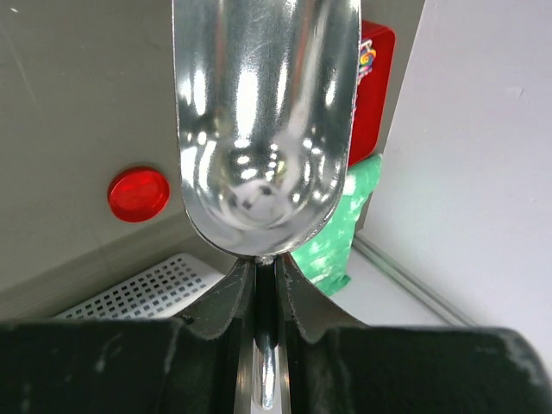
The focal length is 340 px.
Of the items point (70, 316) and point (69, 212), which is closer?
point (69, 212)

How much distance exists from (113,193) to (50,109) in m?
0.097

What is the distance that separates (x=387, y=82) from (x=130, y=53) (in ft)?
1.044

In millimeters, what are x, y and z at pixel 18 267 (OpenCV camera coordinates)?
(-255, 57, 330)

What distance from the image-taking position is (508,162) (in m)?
0.494

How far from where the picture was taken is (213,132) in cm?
11.7

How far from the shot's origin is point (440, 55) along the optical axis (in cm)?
51.1

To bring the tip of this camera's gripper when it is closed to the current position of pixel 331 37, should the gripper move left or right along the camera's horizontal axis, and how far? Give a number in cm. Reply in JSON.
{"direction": "right", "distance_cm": 2.2}

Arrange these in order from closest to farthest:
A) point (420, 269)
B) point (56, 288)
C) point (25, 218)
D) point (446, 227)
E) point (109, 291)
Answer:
point (25, 218) → point (56, 288) → point (109, 291) → point (446, 227) → point (420, 269)

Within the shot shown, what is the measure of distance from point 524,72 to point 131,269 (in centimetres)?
56.7

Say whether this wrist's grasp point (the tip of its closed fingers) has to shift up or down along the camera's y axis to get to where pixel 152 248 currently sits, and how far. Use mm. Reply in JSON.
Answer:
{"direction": "down", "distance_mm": 29}

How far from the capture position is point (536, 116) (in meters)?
0.444

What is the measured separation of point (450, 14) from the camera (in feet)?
1.567

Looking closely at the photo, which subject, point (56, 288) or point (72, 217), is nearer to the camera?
point (72, 217)

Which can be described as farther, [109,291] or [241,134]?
[109,291]

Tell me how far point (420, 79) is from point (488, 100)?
11.2cm

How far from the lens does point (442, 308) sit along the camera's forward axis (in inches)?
26.65

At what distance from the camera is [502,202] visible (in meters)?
0.523

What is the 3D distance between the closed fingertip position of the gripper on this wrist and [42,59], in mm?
244

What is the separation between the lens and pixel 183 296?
1.230 feet

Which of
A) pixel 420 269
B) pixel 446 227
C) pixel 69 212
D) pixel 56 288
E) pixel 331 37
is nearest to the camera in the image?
pixel 331 37

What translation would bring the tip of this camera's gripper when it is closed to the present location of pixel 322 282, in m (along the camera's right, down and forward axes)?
(0.100, 0.130, 0.553)

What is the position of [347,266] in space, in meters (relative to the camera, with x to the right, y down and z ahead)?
(0.165, 0.132, 0.782)

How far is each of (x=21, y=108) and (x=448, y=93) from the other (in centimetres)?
54.7

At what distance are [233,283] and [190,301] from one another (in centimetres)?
28.7

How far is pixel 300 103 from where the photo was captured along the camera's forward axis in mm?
115

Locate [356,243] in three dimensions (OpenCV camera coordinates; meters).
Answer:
(0.193, 0.081, 0.810)
